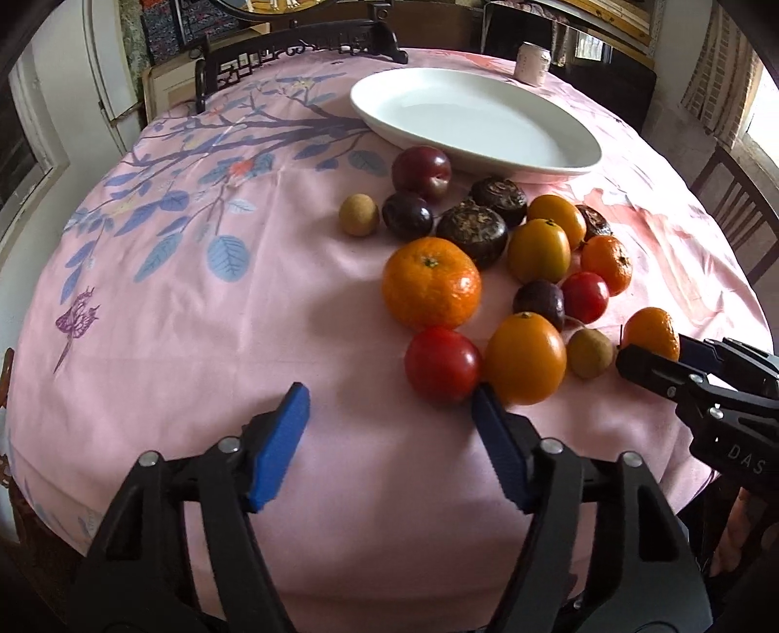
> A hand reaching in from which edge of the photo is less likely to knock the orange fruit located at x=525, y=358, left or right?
Left
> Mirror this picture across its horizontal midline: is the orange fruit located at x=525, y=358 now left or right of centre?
Right
